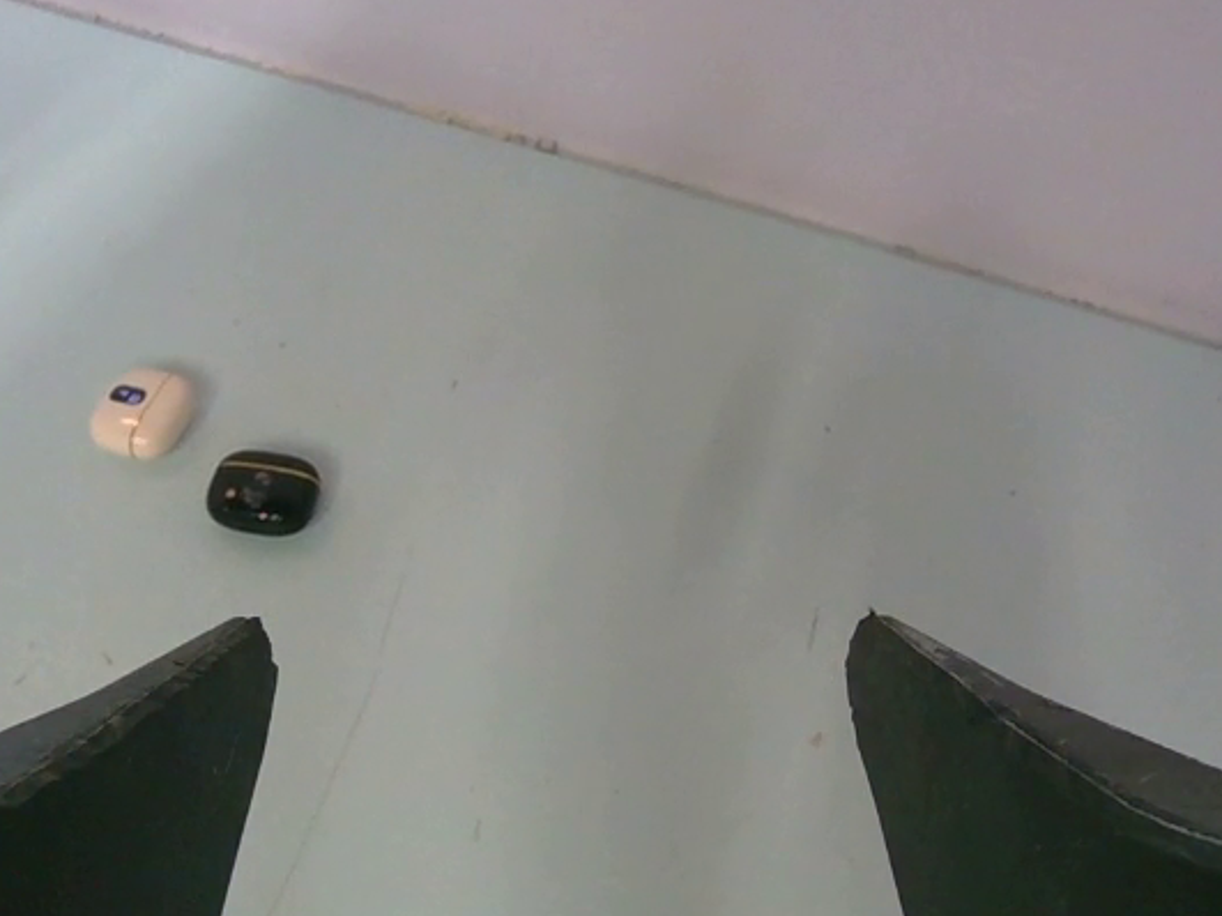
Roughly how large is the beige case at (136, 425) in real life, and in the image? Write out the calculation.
Physical size ~ 5.2 cm
Endpoints: (122, 455), (164, 370)
Size in the image = sqrt((164 - 122)**2 + (455 - 370)**2) = 95 px
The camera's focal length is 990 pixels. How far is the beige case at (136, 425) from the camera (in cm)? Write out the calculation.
Depth = focal length * physical size / size in the image = 990 * 5.2 / 95 = 54.2 cm
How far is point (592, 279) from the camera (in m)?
0.636
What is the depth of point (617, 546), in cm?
51.2
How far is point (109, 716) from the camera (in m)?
0.101
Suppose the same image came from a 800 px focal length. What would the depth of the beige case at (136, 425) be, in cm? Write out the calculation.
Depth = focal length * physical size / size in the image = 800 * 5.2 / 95 = 43.8 cm
